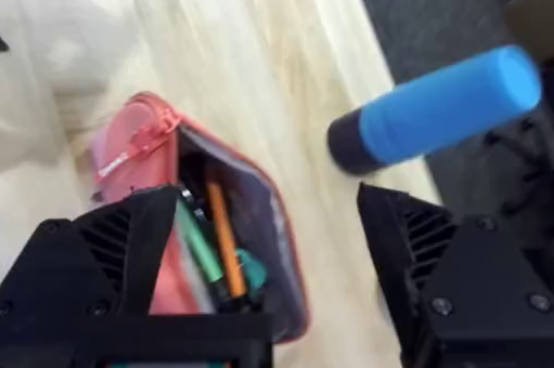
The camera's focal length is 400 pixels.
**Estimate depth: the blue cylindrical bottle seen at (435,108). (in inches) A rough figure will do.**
13 in

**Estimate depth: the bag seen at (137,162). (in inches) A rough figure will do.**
10 in

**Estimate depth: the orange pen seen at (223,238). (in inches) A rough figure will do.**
12 in

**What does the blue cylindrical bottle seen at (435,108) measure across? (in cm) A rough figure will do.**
7 cm

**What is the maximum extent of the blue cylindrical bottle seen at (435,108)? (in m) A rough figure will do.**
0.20 m

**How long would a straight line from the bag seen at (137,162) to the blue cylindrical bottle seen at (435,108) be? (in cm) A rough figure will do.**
25 cm

